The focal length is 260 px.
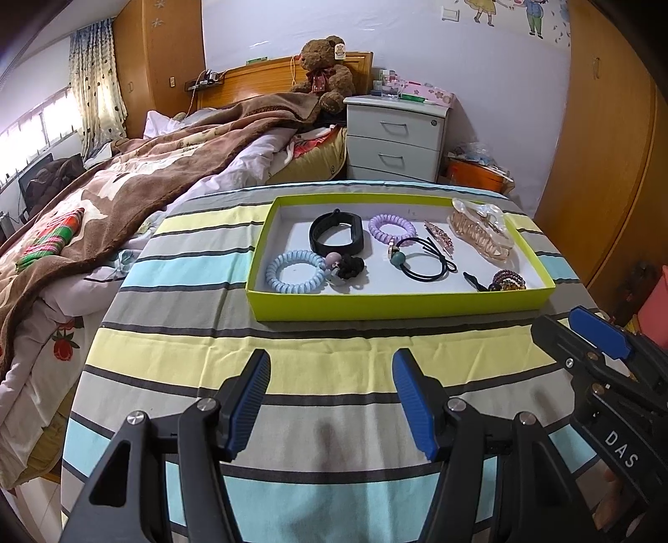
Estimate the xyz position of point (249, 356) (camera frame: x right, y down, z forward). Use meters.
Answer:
(-0.060, 0.050, 0.177)

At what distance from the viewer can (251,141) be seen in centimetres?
68.5

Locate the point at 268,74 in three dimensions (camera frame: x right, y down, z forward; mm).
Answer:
(-403, -1380, 1201)

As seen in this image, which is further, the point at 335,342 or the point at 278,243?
the point at 278,243

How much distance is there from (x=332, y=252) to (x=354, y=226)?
40 mm

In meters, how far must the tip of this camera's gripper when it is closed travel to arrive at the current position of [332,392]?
0.045

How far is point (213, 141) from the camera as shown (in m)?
0.803

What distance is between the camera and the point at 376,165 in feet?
3.199

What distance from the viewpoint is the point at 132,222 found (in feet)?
1.358

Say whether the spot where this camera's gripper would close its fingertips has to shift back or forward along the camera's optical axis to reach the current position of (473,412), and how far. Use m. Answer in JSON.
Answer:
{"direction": "back", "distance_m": 0.061}

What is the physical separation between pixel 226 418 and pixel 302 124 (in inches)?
42.32

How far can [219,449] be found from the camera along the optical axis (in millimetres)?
60

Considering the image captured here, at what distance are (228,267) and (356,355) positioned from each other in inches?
6.02

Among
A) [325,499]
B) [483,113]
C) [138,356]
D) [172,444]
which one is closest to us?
[172,444]

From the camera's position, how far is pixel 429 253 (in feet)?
0.825

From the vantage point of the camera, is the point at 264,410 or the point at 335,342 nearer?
the point at 264,410

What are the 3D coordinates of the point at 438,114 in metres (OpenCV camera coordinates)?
(0.389, -0.622, 0.712)

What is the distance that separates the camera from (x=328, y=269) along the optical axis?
0.226 meters

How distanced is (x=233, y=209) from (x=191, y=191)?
275 millimetres

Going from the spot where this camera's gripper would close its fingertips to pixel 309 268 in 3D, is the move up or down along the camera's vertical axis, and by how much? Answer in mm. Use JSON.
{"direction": "up", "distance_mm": 52}

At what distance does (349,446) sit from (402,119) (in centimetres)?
101.3

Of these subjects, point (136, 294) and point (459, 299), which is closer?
point (459, 299)

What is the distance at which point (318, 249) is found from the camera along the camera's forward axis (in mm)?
242

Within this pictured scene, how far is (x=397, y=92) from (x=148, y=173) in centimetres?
107.5

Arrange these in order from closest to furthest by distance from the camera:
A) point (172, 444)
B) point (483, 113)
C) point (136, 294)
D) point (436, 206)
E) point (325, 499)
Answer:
point (172, 444) → point (325, 499) → point (136, 294) → point (436, 206) → point (483, 113)

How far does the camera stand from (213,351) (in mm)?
179

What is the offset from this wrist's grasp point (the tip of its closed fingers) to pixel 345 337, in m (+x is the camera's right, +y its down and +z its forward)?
(0.011, 0.002, 0.059)
